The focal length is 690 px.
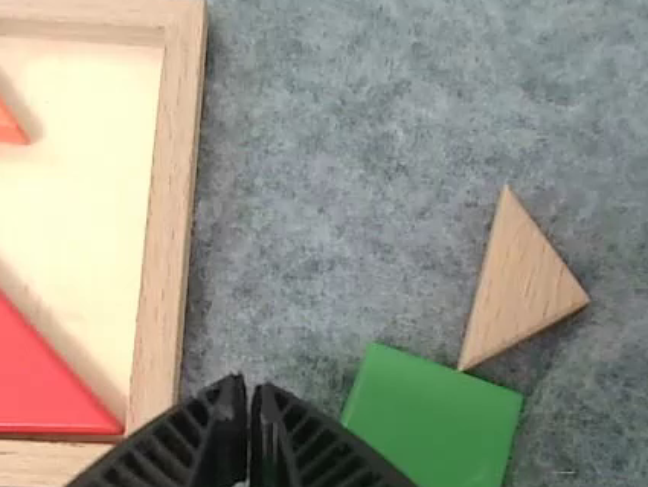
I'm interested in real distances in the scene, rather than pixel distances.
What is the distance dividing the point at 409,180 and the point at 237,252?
47 millimetres

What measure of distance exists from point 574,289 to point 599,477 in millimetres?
42

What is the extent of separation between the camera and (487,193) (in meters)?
0.177

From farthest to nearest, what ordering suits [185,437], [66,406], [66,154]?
[66,154] > [66,406] > [185,437]

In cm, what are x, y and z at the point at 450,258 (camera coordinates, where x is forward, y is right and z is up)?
(17.1, 3.1, -0.4)

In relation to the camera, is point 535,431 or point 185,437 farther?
point 535,431

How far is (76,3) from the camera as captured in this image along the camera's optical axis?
17.7 cm

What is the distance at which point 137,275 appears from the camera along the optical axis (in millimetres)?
160

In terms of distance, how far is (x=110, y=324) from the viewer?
155 mm

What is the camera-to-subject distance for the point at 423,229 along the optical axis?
0.567ft

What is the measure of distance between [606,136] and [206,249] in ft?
0.347

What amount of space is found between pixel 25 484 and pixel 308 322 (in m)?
0.070

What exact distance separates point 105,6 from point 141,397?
100 millimetres

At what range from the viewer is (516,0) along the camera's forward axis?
0.197 meters

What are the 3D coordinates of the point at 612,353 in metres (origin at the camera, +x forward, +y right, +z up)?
(0.164, 0.066, -0.025)

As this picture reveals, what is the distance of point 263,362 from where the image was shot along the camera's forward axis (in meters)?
0.158

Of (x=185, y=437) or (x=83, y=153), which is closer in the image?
(x=185, y=437)

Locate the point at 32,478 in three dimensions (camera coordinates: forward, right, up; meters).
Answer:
(0.137, -0.060, -0.048)

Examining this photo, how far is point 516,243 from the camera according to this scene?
0.167m

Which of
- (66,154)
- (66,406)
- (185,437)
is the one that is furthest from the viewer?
(66,154)

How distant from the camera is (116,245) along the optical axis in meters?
0.162

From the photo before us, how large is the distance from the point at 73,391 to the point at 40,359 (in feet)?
0.034
